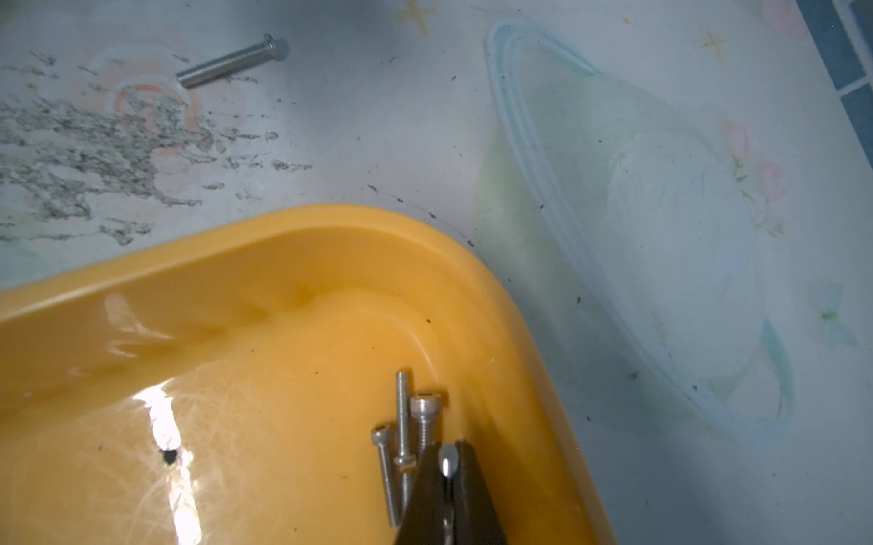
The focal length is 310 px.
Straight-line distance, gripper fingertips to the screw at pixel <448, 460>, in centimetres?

1.0 centimetres.

